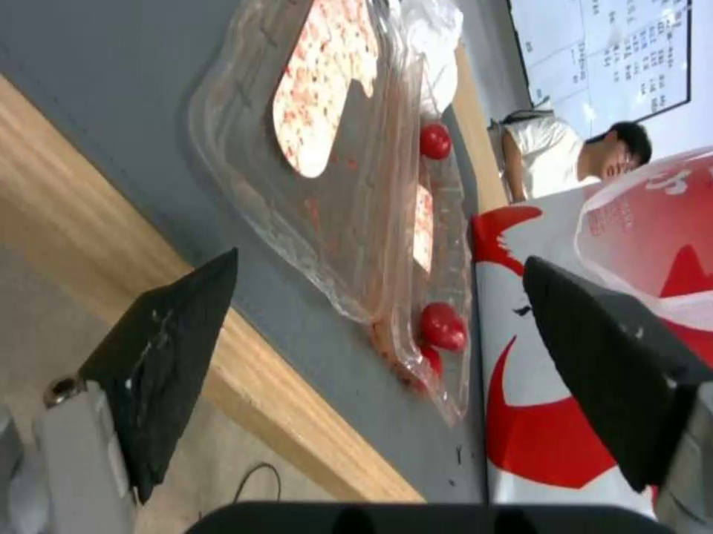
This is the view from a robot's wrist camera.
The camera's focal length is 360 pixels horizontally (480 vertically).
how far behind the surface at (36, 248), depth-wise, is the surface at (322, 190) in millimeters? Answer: 96
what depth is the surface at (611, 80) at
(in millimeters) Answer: 2551
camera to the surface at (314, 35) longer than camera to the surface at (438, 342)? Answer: no
